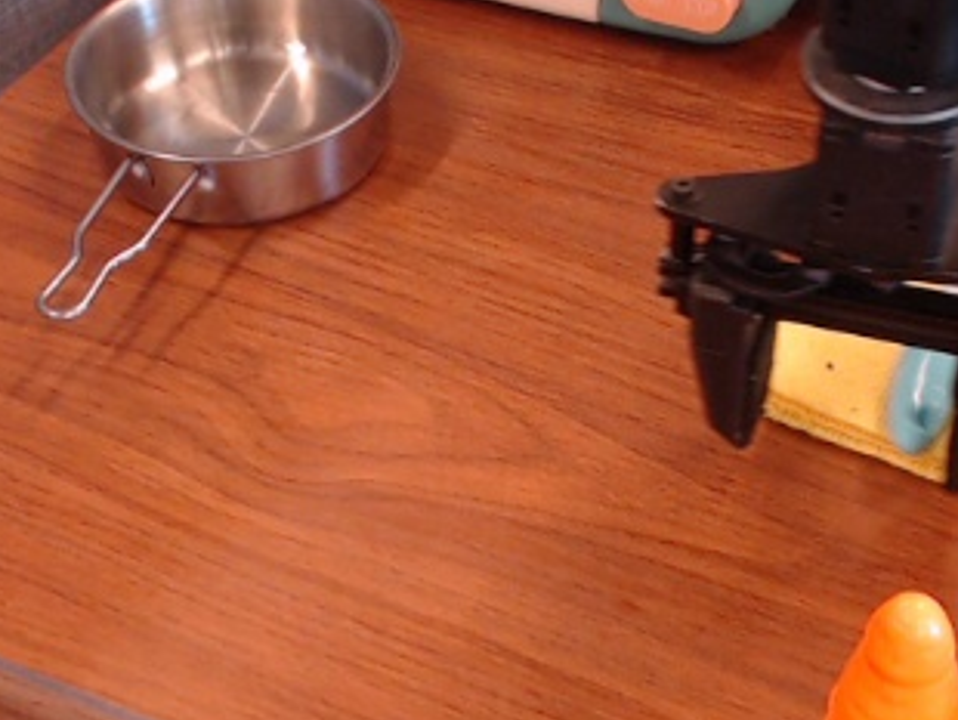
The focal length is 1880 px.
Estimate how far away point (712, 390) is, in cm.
45.1
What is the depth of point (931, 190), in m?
0.39
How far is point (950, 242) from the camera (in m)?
0.41
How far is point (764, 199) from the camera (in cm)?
42.7
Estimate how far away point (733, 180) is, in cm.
43.2
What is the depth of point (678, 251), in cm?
43.9
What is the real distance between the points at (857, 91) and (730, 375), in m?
0.09
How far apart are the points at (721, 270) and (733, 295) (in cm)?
0.7
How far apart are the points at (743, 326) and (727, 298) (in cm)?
0.8
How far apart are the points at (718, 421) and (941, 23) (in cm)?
12.7
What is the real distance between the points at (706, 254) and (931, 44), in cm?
8.5
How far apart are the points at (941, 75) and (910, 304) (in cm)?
7.0
